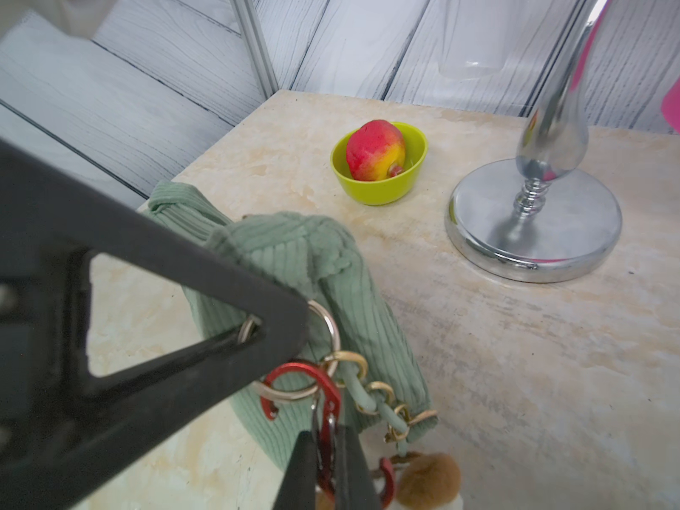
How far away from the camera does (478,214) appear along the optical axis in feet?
0.953

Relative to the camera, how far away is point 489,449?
198 millimetres

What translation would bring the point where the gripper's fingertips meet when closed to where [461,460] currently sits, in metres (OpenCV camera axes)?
(0.089, 0.077, 0.104)

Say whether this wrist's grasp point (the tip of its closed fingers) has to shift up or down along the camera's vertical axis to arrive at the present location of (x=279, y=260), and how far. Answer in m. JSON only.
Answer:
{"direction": "up", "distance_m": 0.053}

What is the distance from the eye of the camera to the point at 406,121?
1.455 feet

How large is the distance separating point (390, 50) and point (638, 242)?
386mm

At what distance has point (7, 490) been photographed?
1.52 inches

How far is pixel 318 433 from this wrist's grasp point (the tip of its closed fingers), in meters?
0.006

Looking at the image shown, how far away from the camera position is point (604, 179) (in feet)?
1.040

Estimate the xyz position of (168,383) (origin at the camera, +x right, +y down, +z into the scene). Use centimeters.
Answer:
(-3.8, 2.6, 5.9)

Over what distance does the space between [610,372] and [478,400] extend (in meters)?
0.094

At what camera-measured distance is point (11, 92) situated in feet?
1.090

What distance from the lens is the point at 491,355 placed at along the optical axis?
0.766ft

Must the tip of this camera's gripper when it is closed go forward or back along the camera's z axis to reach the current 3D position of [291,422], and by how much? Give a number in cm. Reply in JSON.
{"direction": "forward", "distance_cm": 2.9}

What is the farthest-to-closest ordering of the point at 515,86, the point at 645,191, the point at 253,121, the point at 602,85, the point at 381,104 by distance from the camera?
1. the point at 253,121
2. the point at 381,104
3. the point at 515,86
4. the point at 602,85
5. the point at 645,191

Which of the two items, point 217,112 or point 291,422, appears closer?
point 291,422

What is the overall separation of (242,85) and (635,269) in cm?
62.5

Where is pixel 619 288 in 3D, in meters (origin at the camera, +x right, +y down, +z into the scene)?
(0.228, 0.026, 0.250)

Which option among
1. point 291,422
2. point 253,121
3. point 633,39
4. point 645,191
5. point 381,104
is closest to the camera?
point 291,422

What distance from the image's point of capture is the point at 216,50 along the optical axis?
0.510 metres

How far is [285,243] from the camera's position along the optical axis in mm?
84

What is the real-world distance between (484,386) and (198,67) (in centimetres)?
59.6

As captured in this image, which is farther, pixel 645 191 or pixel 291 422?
pixel 645 191

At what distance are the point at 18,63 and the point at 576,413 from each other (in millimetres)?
651

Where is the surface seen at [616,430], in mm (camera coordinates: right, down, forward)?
(181, 108, 195)

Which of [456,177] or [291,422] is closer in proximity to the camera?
[291,422]

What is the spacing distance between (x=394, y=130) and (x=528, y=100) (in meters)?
0.221
